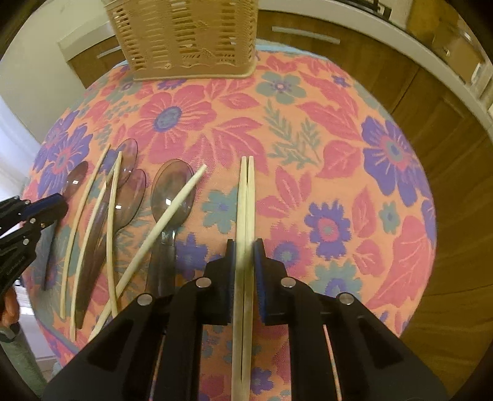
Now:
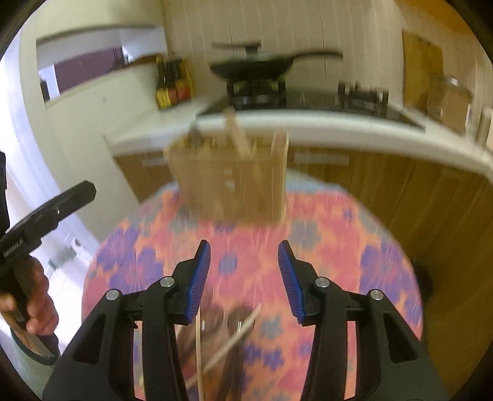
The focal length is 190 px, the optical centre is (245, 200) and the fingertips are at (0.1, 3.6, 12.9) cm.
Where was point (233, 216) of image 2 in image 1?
[184, 69]
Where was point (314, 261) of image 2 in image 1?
[293, 117]
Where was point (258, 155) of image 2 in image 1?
out of view
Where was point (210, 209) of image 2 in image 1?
[156, 64]
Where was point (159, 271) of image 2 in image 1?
[85, 146]
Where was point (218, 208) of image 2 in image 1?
[166, 61]
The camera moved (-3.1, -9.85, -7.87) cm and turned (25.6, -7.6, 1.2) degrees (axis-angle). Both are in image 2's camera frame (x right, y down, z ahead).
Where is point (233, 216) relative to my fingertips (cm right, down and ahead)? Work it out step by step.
Same point in image 1: (184, 69)
Lens distortion: too large to triangulate
Depth by eye ≈ 33.0 cm
Right of the camera = (x − centre x) × depth ÷ focal length = (233 − 245) × 33.0 ÷ 190 = -2.1 cm
Down from the camera = (y − centre y) × depth ÷ focal length = (216 − 200) × 33.0 ÷ 190 = 2.8 cm
Offset = (right, down, depth) − fingertips = (-2.1, 2.8, 33.0) − (0.1, 3.6, 12.9) = (-2.2, -0.8, 20.1) cm
Would the fingertips close on that exact spot? no
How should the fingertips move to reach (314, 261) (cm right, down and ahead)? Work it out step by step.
Same point in image 1: (293, 117)
Lens distortion: too large to triangulate
Depth by eye ≈ 26.9 cm
Right of the camera ≈ 10.6 cm
Down from the camera ≈ 9.3 cm
Offset = (right, down, depth) − fingertips = (10.6, 9.3, 26.9) − (0.1, 3.6, 12.9) = (10.5, 5.7, 14.0) cm
Would the fingertips close on that exact spot? no
